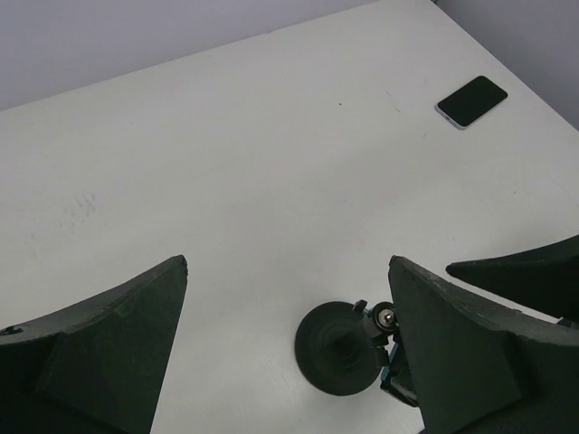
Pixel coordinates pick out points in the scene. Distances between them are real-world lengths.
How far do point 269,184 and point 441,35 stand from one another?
1.745ft

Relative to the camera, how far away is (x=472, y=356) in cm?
8.0

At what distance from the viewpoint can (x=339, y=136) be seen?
0.60 meters

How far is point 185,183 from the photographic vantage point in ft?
1.73

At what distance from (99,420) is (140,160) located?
514 millimetres

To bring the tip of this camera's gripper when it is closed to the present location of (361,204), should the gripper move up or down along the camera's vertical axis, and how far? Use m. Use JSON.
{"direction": "up", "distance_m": 0.044}

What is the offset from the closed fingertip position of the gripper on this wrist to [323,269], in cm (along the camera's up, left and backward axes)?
(-4.8, -4.6, -34.0)

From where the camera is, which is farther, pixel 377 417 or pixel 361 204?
pixel 361 204

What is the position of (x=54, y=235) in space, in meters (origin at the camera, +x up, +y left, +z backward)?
(-0.017, 0.319, -0.474)

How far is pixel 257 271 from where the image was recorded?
479mm

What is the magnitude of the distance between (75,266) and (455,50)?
796mm

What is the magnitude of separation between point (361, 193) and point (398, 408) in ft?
0.98

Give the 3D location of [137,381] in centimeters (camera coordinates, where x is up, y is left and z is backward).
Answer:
(-4.5, 4.4, -10.1)

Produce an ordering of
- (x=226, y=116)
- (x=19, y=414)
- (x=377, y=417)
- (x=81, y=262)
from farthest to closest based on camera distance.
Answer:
(x=226, y=116), (x=81, y=262), (x=377, y=417), (x=19, y=414)

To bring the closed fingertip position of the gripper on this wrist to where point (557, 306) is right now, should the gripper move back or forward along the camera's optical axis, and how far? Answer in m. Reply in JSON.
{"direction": "forward", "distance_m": 0.074}

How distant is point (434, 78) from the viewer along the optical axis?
2.251 feet

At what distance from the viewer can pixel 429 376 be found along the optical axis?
0.348 feet

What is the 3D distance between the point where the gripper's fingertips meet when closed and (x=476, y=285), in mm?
174

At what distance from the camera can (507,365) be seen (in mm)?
67

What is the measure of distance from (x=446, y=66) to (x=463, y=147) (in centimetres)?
20.5

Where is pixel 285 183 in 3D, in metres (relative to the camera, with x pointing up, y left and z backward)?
(0.061, 0.009, -0.546)

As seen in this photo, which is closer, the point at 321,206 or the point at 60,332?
the point at 60,332

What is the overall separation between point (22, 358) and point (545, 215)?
26.72 inches

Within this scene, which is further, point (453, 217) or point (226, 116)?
point (226, 116)

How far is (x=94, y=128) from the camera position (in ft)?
1.83

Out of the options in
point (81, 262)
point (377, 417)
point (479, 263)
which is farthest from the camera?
point (81, 262)

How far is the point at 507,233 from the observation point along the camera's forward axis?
542 millimetres
